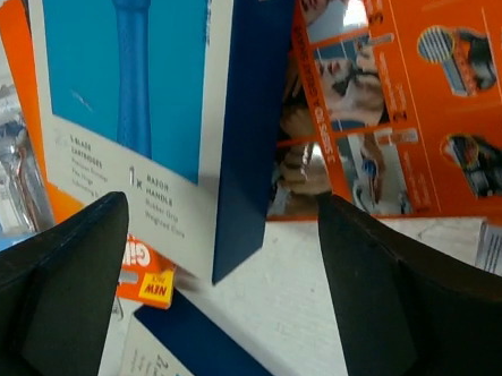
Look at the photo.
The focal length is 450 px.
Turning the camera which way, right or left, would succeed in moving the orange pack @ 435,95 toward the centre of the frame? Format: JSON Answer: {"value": "right"}
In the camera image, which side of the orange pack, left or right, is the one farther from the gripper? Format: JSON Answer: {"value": "right"}
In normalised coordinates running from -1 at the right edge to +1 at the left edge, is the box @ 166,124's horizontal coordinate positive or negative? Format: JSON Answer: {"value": "positive"}
